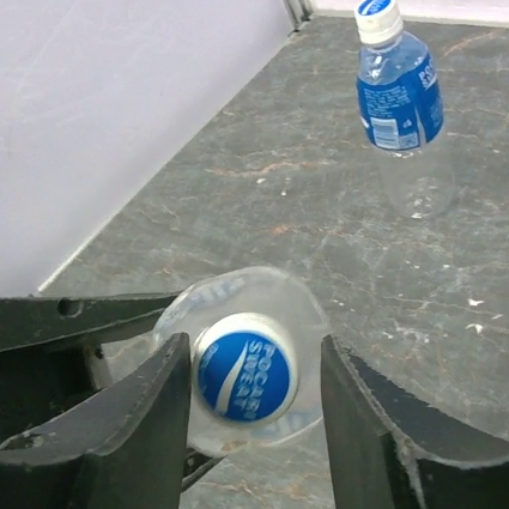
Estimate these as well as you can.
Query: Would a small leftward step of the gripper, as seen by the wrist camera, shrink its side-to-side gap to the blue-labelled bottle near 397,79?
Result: No
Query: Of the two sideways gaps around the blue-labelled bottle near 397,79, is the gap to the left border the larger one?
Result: Yes
